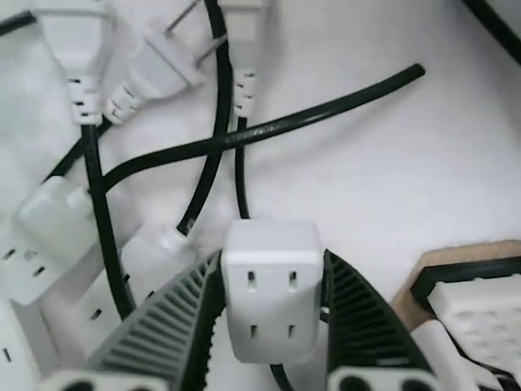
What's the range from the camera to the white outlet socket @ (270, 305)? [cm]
11.5 centimeters
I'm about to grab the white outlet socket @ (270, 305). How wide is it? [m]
0.029 meters
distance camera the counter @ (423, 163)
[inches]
5.4 inches
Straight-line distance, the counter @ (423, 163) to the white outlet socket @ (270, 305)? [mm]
77 millimeters
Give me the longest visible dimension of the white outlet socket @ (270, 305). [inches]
2.0 inches
